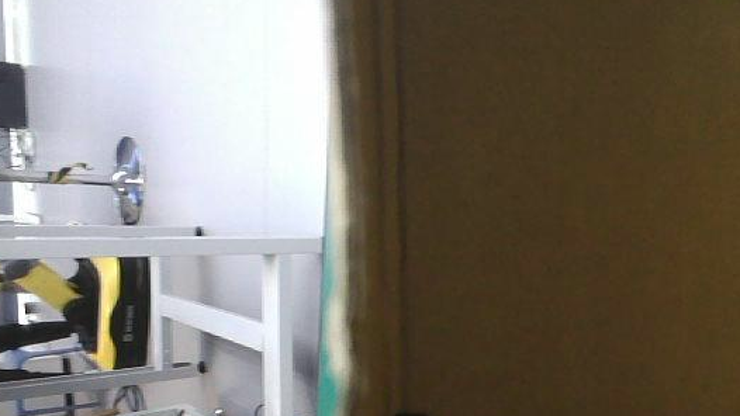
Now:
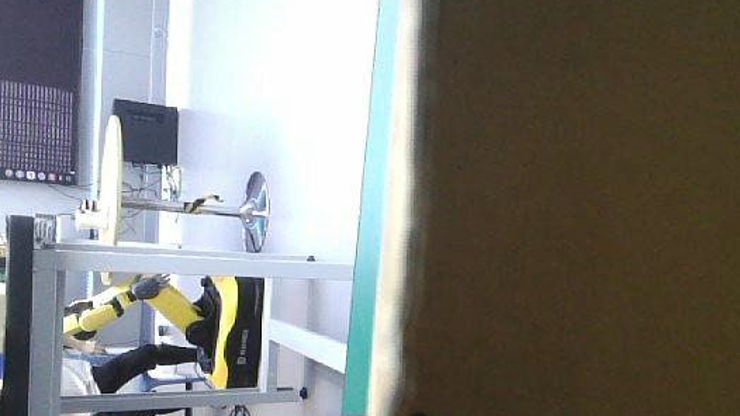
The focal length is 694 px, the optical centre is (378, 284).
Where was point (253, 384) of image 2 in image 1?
[144, 361]
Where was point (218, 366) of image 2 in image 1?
[103, 345]
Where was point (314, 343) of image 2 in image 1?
[210, 317]
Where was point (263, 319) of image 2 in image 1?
[151, 295]
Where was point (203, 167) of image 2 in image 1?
[60, 130]
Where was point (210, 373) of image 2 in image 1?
[94, 352]
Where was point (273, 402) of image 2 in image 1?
[169, 379]
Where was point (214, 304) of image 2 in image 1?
[93, 281]
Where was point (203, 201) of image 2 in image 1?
[69, 170]
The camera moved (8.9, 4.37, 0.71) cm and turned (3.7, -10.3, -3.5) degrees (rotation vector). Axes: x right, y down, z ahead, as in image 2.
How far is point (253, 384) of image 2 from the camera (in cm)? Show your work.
In image 1: (144, 361)
Lens distortion: small
Corrected for the turn = (144, 361) rotated by (-3.7, 10.3, 3.5) degrees = (270, 392)
Disparity in x = 270 − 253 = 17 px
Pixels from centre = 270 − 378 = -108 px
Depth = (focal length × move right − pixels from centre × move ahead) ÷ disparity = (694 × 8.9 − (-108) × 0.71) ÷ 17 = (6176.6 − (-76.68)) ÷ 17 = 6253.28 ÷ 17 = 367.8 cm
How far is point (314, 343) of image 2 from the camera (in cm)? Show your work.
In image 1: (210, 317)
Lens distortion: small
Corrected for the turn = (210, 317) rotated by (-3.7, 10.3, 3.5) degrees = (334, 354)
Disparity in x = 334 − 314 = 20 px
Pixels from centre = 334 − 378 = -44 px
Depth = (focal length × move right − pixels from centre × move ahead) ÷ disparity = (694 × 8.9 − (-44) × 0.71) ÷ 20 = (6176.6 − (-31.24)) ÷ 20 = 6207.84 ÷ 20 = 310.4 cm
